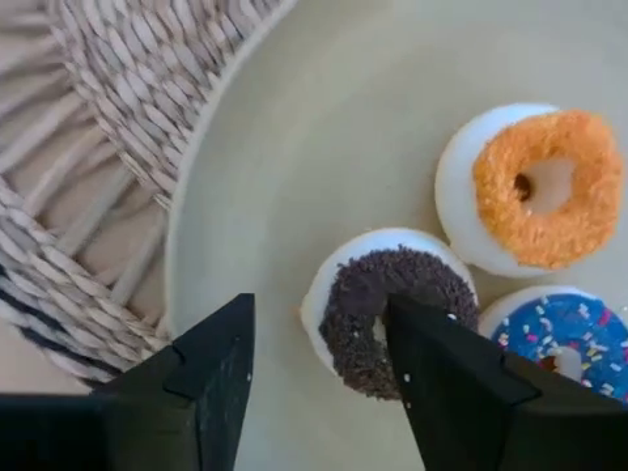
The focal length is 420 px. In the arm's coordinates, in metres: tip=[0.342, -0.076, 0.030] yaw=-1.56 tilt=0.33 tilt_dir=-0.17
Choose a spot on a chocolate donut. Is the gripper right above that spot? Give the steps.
Chocolate donut: at (356, 314)
Where the gripper would land: (309, 313)
Error right in the image: about 0.010 m
Error up in the image: about 0.002 m
Image right, in the arm's axes = (cos(yaw), sin(yaw)) = (cos(-1.56), sin(-1.56)) = (0.011, -1.000)
Image up, in the arm's axes = (-sin(yaw), cos(yaw)) = (1.000, 0.011)
Move = error right * image right + error up * image up = 0.010 * (0.011, -1.000) + 0.002 * (1.000, 0.011) = (0.002, -0.010) m
New position = tip + move = (0.342, -0.076) + (0.002, -0.010) = (0.344, -0.086) m
Length of the move = sqrt(0.002^2 + (-0.010)^2) = 0.010 m
Lined up (within 0.02 m)? 0.010 < 0.02, so yes
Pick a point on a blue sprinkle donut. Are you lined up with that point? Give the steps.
Blue sprinkle donut: at (567, 343)
Where the gripper would land: (309, 313)
Error right in the image: about 0.072 m
Error up in the image: about -0.010 m
Image right, in the arm's axes = (cos(yaw), sin(yaw)) = (cos(-1.56), sin(-1.56)) = (0.011, -1.000)
Image up, in the arm's axes = (-sin(yaw), cos(yaw)) = (1.000, 0.011)
Move = error right * image right + error up * image up = 0.072 * (0.011, -1.000) + (-0.010) * (1.000, 0.011) = (-0.009, -0.072) m
New position = tip + move = (0.342, -0.076) + (-0.009, -0.072) = (0.333, -0.148) m
Length of the move = sqrt((-0.009)^2 + (-0.072)^2) = 0.073 m
Lined up (within 0.02 m)? 0.073 >= 0.02, so no
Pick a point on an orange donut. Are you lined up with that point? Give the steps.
Orange donut: at (538, 186)
Where the gripper would land: (309, 313)
Error right in the image: about 0.067 m
Error up in the image: about 0.034 m
Image right, in the arm's axes = (cos(yaw), sin(yaw)) = (cos(-1.56), sin(-1.56)) = (0.011, -1.000)
Image up, in the arm's axes = (-sin(yaw), cos(yaw)) = (1.000, 0.011)
Move = error right * image right + error up * image up = 0.067 * (0.011, -1.000) + 0.034 * (1.000, 0.011) = (0.035, -0.067) m
New position = tip + move = (0.342, -0.076) + (0.035, -0.067) = (0.377, -0.143) m
Length of the move = sqrt(0.035^2 + (-0.067)^2) = 0.076 m
Lined up (within 0.02 m)? 0.076 >= 0.02, so no
